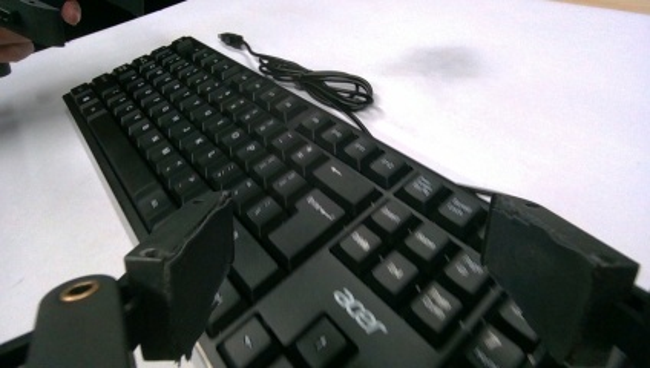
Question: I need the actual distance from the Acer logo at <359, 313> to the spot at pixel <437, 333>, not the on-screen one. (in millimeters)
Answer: Approximately 28 mm.

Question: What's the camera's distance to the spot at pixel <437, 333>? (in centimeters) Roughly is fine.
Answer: 11 cm or so.

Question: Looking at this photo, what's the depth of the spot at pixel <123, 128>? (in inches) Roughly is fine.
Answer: The depth is 9 in.

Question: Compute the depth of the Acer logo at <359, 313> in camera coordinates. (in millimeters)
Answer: That's 123 mm.

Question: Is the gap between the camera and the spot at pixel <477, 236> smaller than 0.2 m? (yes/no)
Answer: yes

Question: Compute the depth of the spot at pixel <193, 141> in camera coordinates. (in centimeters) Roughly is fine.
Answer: Maybe 21 cm.

